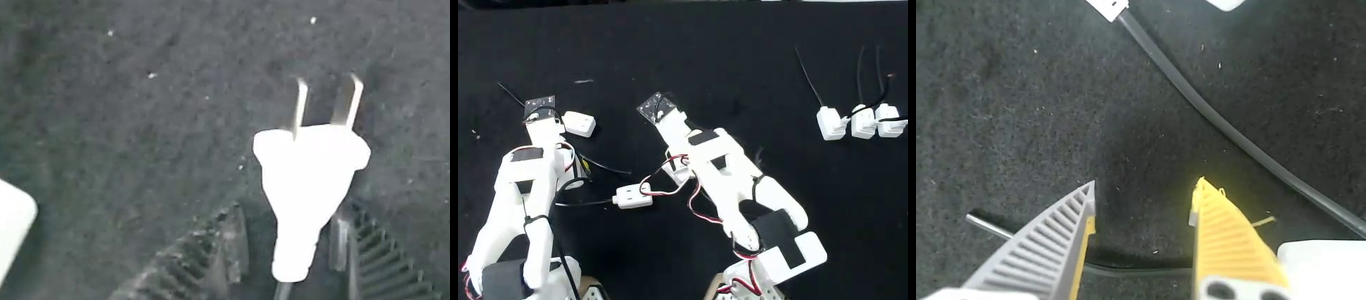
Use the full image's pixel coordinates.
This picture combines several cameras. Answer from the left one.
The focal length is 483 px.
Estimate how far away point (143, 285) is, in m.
0.10
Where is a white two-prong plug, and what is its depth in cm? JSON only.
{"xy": [310, 173], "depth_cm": 11.2}
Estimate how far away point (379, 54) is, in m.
0.11
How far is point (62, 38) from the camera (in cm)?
10.8
